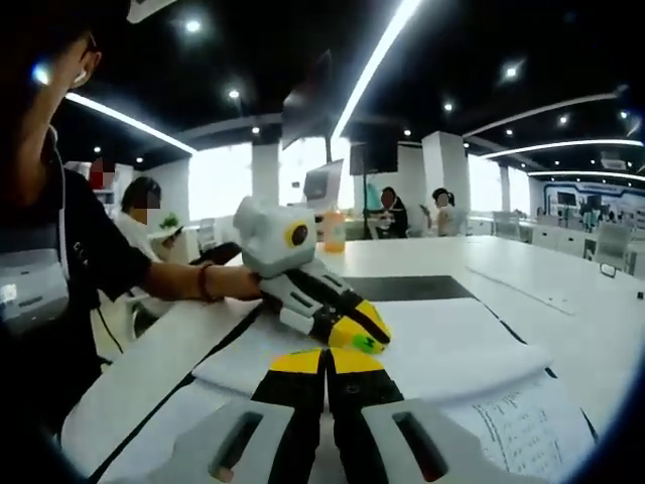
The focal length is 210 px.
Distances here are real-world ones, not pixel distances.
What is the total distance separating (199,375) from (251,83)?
11.363ft

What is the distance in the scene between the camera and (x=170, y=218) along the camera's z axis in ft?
9.906

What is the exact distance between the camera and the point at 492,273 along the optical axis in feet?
1.142

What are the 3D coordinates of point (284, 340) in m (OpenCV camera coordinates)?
(-0.041, 0.093, 0.201)

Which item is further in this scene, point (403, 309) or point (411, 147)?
point (411, 147)

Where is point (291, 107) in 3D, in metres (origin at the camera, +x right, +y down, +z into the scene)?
(-0.198, -0.826, 1.047)

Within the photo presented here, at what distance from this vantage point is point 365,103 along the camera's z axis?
310.0 centimetres

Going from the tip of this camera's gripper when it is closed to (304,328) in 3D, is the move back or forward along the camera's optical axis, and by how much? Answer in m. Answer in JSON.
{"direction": "forward", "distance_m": 0.060}

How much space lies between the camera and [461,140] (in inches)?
140.00

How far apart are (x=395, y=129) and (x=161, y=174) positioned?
5531 millimetres

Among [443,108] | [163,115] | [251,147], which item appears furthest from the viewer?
[251,147]

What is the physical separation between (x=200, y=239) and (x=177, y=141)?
2.167m

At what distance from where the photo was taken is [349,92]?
274.2 cm

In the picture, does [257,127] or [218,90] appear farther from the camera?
[257,127]

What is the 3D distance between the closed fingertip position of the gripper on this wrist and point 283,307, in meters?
0.083

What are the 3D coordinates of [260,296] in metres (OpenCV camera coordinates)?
(-0.076, 0.057, 0.240)

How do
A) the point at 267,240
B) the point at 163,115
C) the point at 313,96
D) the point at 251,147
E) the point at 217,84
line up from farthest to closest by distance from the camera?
the point at 251,147 → the point at 163,115 → the point at 217,84 → the point at 313,96 → the point at 267,240

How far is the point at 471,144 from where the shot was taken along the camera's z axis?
3880 mm

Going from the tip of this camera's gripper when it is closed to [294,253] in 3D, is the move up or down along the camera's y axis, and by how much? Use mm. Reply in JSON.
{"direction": "up", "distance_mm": 50}

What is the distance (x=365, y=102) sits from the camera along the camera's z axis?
10.064 ft

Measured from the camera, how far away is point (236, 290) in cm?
24.8

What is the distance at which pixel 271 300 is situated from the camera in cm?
20.5

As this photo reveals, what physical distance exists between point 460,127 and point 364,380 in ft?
16.730

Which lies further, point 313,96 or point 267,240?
point 313,96

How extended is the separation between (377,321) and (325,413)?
10.4cm

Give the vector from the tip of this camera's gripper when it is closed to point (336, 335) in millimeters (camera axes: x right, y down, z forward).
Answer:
(-2, 20, 48)

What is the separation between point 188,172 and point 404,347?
203.01 inches
